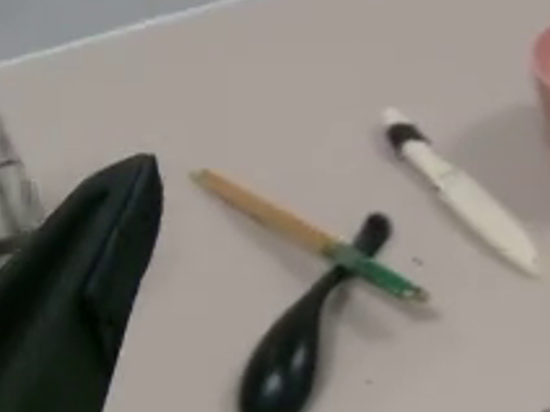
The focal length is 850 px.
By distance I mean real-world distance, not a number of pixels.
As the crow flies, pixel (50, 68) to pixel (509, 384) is 57.2 centimeters.
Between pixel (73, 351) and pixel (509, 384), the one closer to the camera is pixel (73, 351).
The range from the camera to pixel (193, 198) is 59.4 centimeters.
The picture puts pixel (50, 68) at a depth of 82.6 centimeters.
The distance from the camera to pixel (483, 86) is 64.4 centimeters.
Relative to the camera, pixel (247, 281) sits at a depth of 50.6 centimeters.
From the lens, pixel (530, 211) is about 50.6 centimeters away.
